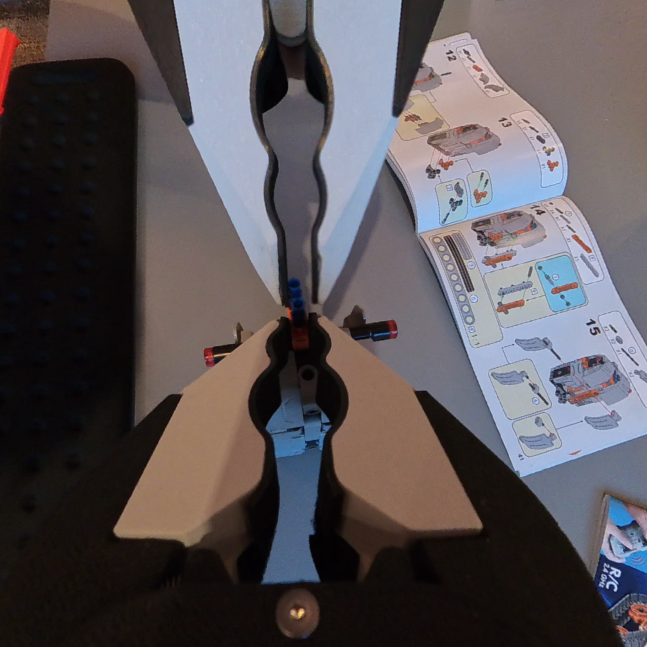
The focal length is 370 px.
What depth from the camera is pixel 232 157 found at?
0.119 metres

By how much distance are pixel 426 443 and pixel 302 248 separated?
0.227 m

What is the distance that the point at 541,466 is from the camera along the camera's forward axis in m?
0.242

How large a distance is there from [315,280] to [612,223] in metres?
0.294

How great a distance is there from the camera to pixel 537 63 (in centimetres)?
36.7

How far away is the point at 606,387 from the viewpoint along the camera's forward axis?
10.34 inches

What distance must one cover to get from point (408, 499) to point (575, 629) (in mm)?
28

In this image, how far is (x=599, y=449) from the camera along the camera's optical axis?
0.248 metres

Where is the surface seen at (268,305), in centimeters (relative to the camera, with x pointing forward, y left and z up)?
(27.1, 4.2, 1.1)

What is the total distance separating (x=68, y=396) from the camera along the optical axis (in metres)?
0.219

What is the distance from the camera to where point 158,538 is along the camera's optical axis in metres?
0.059

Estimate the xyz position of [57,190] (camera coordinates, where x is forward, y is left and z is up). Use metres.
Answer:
(0.271, 0.196, 0.095)

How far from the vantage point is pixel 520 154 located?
0.992 feet

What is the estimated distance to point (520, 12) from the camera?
388 millimetres

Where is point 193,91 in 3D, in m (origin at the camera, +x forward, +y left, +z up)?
(0.114, 0.039, 0.067)
